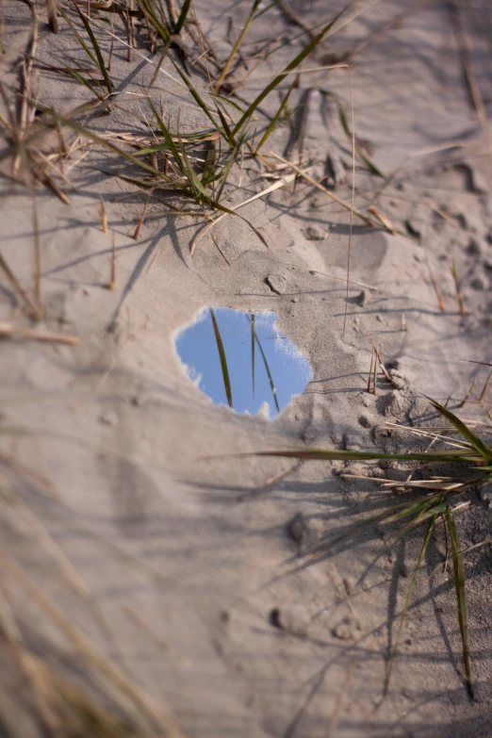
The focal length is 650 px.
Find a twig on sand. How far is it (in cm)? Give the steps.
Pixel: (238, 205)
Edge pixels: (189, 244), (296, 174)
Span in pixels = √((296 − 189)² + (244 − 174)²) = 128 px
Actual span ≈ 11.1 cm
Distance = focal length × actual span ÷ span in pixels = 650 × 11.1 ÷ 128 = 56.4 cm
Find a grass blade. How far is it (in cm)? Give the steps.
Pixel: (370, 454)
Edge pixels: (244, 454), (480, 458)
Span in pixels = √((480 − 244)² + (458 − 454)²) = 236 px
Actual span ≈ 15.3 cm
Distance = focal length × actual span ÷ span in pixels = 650 × 15.3 ÷ 236 = 42.1 cm
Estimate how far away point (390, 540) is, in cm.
44.3
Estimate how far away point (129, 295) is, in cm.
44.6
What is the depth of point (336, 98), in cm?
66.6
